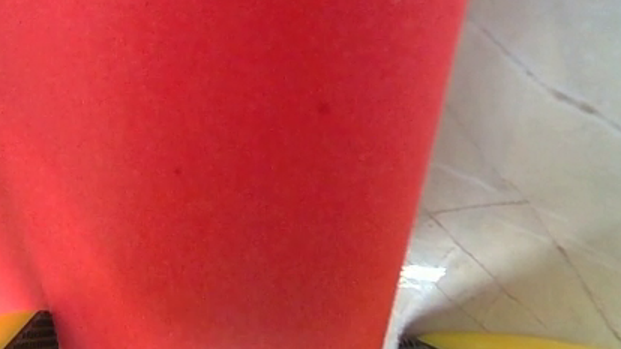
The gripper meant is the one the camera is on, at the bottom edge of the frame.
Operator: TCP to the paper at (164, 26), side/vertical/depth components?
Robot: Relative to the jaws and in their own frame, the paper at (164, 26) is 0.8 cm to the left, 5.4 cm up and 1.0 cm back.
